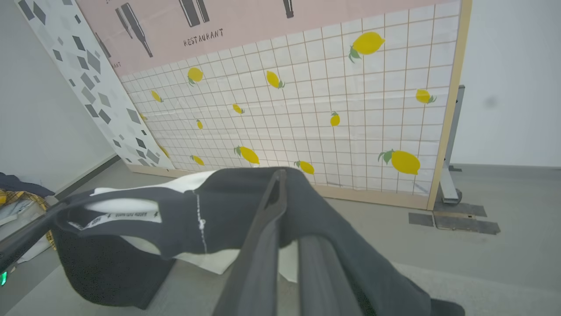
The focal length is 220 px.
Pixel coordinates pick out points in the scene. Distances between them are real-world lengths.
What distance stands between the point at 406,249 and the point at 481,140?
0.456 meters

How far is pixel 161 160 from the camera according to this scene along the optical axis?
1.281 m

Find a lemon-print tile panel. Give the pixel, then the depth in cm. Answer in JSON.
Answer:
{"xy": [329, 101], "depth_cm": 65.7}

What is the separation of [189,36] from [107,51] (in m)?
0.491

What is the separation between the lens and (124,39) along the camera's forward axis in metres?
0.828

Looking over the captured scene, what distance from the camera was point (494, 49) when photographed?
57.4cm

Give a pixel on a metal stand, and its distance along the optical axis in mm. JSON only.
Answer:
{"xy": [448, 191], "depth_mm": 692}

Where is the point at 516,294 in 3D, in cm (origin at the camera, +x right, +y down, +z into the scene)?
(54.2, 31.6, 46.6)

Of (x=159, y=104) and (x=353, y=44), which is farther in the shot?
(x=159, y=104)

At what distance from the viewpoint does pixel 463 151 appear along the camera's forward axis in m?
0.758

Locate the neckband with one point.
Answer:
[118, 214]

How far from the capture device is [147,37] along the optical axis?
2.558 ft

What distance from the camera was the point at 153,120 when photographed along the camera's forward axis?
1.072 meters

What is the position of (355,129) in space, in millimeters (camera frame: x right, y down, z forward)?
(232, -87, 673)

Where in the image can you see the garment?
(227, 206)

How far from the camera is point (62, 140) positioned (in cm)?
150.9

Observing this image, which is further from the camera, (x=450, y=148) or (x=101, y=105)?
(x=101, y=105)

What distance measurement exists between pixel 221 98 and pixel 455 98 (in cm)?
71.8

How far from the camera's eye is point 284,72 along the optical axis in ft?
2.167

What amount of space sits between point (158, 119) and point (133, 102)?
0.156 m

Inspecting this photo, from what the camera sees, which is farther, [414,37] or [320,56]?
[320,56]
